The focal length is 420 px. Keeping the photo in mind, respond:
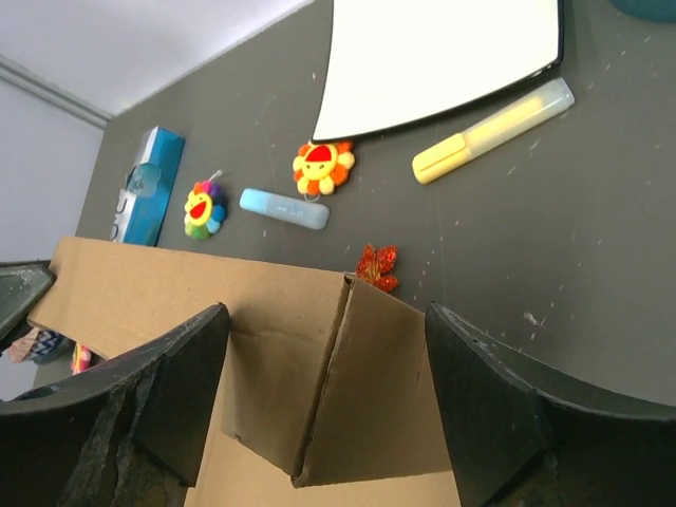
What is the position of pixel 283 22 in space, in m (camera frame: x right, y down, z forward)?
(-0.070, -0.303, 0.530)

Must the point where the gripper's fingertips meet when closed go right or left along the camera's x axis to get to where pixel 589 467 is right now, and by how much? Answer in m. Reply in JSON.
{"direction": "right", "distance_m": 0.039}

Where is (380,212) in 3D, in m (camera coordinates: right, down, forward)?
(0.036, -0.037, 0.351)

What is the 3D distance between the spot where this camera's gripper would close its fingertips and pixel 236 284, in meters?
0.04

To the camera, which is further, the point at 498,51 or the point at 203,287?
the point at 498,51

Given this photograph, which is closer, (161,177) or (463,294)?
(463,294)

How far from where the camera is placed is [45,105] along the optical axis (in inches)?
30.41

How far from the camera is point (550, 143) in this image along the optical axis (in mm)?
281

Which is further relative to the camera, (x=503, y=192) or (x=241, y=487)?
(x=241, y=487)

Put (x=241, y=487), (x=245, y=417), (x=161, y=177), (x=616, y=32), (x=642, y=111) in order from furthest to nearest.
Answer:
(x=161, y=177) > (x=241, y=487) > (x=616, y=32) > (x=642, y=111) > (x=245, y=417)

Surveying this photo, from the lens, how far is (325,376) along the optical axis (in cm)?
12.0

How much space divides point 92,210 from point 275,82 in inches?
18.01

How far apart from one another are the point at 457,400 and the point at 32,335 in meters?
0.65

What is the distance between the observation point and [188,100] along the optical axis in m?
0.63

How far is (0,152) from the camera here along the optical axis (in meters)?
0.71

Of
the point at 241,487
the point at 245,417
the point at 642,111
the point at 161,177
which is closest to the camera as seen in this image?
the point at 245,417

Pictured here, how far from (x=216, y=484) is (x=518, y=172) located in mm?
364

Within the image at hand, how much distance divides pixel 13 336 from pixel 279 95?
35.6 centimetres

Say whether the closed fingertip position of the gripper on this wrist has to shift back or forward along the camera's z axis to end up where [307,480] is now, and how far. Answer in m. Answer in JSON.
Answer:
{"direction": "back", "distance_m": 0.032}

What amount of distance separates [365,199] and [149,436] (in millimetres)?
301

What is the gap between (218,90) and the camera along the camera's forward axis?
0.58 meters

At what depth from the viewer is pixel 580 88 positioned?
279mm

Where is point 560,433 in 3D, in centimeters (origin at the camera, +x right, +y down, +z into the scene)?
(3.4, 2.7, 6.3)

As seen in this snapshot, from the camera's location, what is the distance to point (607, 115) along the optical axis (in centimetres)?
26.3

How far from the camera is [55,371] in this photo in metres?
0.65

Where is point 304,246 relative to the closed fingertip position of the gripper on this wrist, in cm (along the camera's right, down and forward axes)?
(-2.8, -3.0, 24.5)

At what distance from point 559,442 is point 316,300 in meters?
0.08
